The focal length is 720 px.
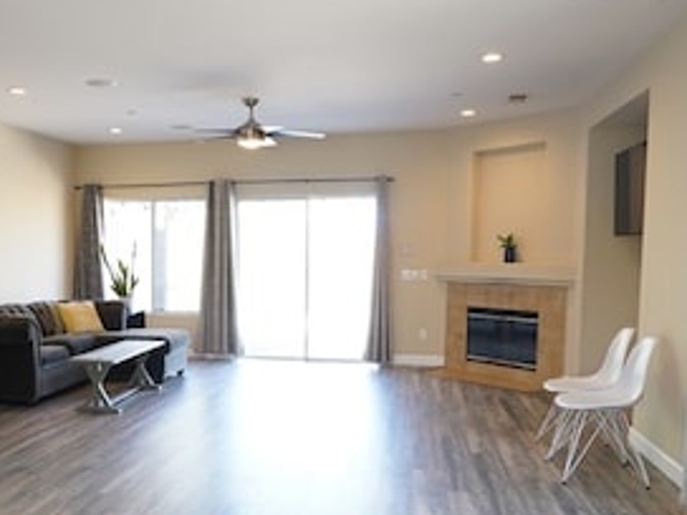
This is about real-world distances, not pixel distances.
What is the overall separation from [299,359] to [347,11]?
548 centimetres

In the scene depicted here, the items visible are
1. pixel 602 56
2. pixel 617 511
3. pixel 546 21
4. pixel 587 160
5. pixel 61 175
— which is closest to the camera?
pixel 617 511

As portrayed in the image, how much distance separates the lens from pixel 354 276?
30.2 feet

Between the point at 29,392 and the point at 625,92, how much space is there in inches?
213

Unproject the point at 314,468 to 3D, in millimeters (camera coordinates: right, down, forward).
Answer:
(-208, 1358, 4615)

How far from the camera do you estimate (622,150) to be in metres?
7.11

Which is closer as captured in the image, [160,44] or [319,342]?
[160,44]

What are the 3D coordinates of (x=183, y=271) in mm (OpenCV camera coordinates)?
(-2162, 187, 9417)

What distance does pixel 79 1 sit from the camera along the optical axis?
3.92 m

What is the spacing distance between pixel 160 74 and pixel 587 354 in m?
4.55

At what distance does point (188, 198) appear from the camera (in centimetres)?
927

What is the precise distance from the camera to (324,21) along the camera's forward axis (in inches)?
180

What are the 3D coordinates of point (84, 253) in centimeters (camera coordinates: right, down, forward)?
(-339, -6, 901)

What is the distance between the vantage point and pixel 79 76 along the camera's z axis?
558 cm

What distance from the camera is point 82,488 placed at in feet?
12.8

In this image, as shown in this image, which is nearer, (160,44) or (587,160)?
(160,44)

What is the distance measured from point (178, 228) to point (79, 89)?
355 centimetres

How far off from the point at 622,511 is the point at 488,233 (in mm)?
5141

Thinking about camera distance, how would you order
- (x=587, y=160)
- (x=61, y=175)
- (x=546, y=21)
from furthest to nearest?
1. (x=61, y=175)
2. (x=587, y=160)
3. (x=546, y=21)

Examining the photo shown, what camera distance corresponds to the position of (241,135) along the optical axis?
20.5ft

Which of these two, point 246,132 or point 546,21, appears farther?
point 246,132

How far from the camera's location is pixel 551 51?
5.64 m

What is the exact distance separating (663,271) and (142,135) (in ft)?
19.2
